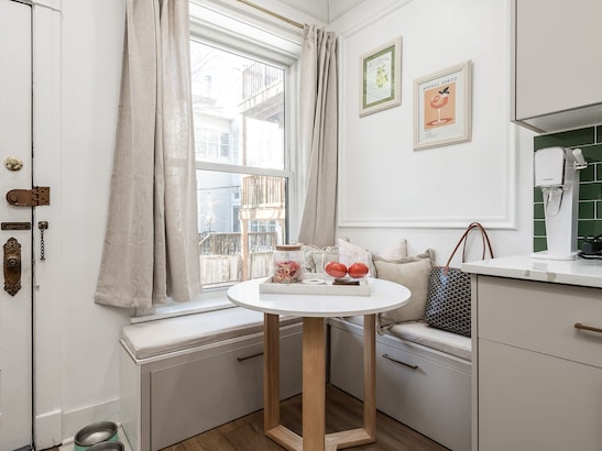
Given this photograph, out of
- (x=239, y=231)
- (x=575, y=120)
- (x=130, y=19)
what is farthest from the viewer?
(x=239, y=231)

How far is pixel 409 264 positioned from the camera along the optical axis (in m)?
1.99

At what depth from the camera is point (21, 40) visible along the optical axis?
1.66 metres

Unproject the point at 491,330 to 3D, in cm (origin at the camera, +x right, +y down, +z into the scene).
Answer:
(65, 36, 121)

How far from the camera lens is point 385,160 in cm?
240

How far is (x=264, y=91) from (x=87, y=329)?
198cm

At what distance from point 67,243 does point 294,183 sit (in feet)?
5.20

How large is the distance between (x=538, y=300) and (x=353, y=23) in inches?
90.8

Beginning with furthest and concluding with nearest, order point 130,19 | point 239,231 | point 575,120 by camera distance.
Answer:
point 239,231 → point 130,19 → point 575,120

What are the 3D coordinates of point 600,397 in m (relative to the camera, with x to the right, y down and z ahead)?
(0.83, 0.48, 0.98)

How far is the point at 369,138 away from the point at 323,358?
1621 millimetres

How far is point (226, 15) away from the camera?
231 cm

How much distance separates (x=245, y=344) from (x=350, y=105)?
1.83 m

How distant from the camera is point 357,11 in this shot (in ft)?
8.45

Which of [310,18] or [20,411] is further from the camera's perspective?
[310,18]

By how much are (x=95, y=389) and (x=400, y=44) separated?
266 centimetres

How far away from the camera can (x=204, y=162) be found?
93.8 inches

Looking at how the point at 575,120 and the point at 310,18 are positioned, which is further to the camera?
the point at 310,18

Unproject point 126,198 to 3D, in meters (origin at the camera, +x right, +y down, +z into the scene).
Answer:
(-0.90, -0.14, 1.85)

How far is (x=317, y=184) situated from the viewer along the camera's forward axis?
2639 millimetres

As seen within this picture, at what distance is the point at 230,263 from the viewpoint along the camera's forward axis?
8.38 feet

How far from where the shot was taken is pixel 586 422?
101cm

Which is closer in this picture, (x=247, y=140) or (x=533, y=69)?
(x=533, y=69)
